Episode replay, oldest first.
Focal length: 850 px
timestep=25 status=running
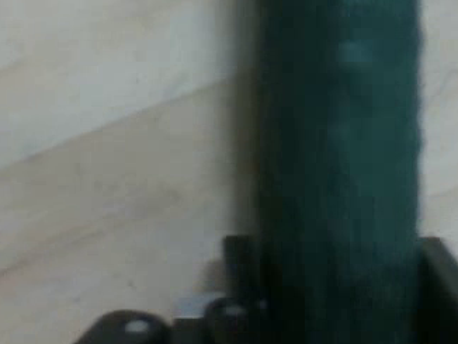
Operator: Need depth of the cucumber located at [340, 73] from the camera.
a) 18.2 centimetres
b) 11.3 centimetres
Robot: a
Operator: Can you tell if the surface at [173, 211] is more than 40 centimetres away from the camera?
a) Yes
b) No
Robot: b
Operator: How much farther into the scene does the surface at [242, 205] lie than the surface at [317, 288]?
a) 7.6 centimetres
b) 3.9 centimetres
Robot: b
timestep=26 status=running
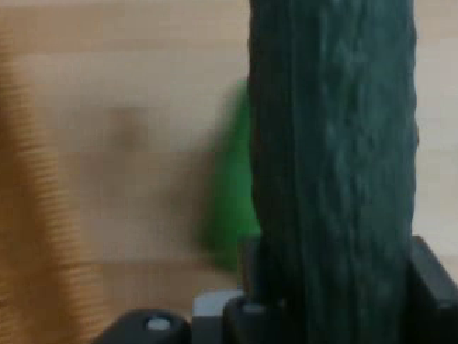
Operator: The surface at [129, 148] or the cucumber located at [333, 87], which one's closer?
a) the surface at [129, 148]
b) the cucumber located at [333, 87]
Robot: b
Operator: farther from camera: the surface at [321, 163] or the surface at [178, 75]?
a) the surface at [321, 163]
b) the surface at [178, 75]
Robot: b
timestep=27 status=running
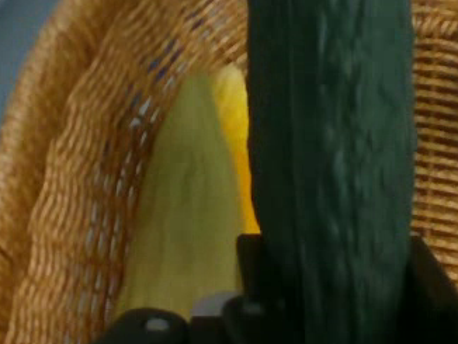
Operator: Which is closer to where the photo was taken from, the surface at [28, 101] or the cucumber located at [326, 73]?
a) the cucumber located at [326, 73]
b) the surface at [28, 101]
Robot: a
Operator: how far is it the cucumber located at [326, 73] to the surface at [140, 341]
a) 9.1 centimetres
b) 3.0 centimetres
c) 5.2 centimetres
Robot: c
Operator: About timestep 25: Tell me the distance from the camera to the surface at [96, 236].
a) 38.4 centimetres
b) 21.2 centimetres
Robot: b
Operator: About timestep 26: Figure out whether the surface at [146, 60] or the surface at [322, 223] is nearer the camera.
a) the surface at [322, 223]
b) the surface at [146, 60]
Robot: a
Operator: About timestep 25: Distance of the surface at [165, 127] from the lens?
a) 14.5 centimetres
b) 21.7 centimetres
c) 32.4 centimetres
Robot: b
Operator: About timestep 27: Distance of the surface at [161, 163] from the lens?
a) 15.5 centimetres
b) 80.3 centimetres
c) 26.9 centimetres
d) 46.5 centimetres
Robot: c
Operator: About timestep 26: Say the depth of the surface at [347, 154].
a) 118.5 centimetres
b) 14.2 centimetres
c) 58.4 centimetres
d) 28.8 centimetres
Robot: b
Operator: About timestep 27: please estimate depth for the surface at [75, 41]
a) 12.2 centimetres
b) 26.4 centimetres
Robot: b
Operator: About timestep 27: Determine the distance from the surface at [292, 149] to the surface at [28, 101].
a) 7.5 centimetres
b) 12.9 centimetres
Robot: b
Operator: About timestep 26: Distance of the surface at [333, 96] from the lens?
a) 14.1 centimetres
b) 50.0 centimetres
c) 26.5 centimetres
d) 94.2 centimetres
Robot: a
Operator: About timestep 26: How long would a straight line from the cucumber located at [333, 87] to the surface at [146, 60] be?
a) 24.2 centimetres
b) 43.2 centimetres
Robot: a
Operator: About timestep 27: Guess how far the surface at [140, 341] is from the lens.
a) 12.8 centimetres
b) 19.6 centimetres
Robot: a
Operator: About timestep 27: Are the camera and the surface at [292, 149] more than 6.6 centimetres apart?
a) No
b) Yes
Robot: b
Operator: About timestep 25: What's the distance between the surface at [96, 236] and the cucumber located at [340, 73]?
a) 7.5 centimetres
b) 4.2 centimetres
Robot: a
